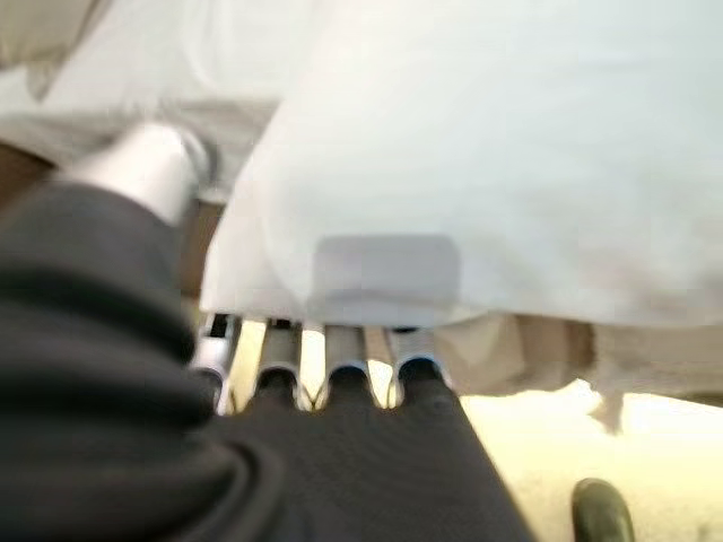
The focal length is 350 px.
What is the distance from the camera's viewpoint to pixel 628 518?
1.334 feet

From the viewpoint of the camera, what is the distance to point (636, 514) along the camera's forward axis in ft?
1.34

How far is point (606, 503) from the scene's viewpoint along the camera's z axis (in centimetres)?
41.4

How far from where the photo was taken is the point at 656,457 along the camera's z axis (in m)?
0.42

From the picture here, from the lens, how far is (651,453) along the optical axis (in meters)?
0.43

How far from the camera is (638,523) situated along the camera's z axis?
406mm

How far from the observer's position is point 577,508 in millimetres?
423

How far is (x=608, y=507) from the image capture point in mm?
412

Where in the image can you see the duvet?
(476, 147)
